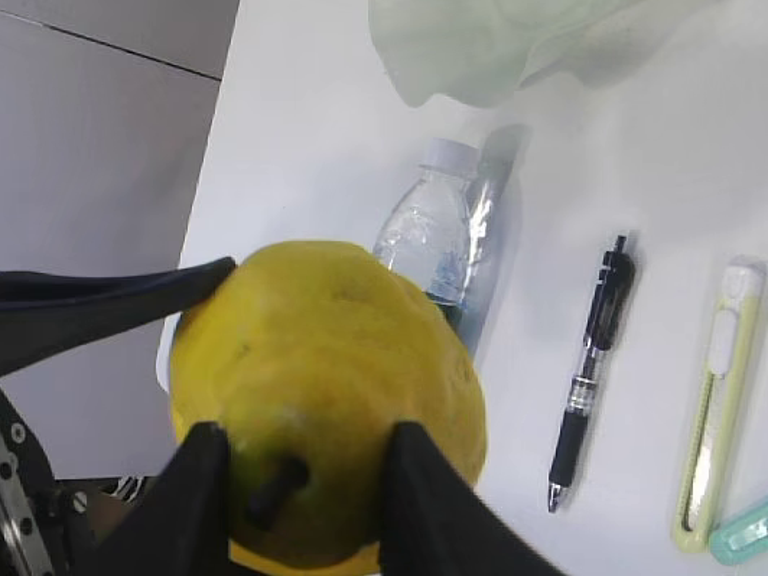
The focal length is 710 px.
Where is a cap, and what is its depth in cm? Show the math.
Pixel: (448, 156)
Opposite edges: (426, 150), (477, 164)
Apparent size = √((477 - 426)² + (164 - 150)²) = 53 px
True size ≈ 3.5 cm
Depth = focal length · true size / apparent size = 710 · 3.5 / 53 = 46.9 cm
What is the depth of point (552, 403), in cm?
39.5
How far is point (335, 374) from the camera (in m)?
0.113
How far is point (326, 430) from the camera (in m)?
0.105
